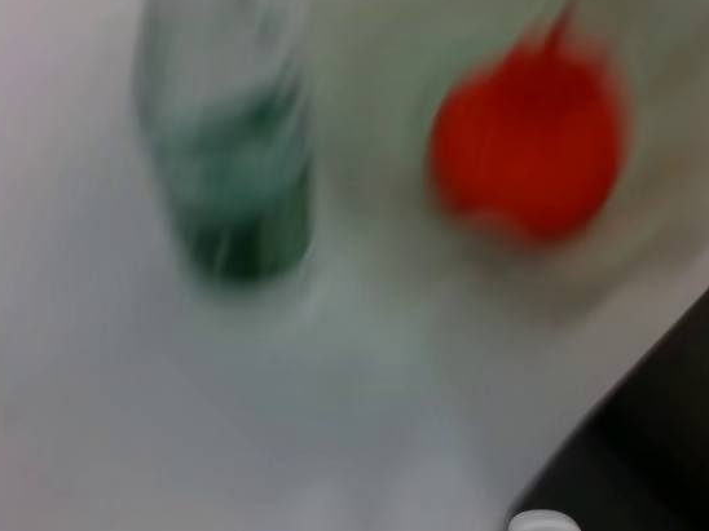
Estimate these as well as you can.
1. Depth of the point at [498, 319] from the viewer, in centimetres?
Roughly 35.5 centimetres from the viewpoint.
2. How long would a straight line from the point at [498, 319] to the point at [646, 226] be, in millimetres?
It comes to 84 millimetres.
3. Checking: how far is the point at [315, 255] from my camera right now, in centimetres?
Estimated at 36.9 centimetres.
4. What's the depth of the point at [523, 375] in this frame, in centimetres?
Close to 34.4 centimetres.
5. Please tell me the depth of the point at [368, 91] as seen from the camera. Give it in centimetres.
It's 40.5 centimetres away.
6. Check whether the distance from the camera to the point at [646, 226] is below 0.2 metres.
No.
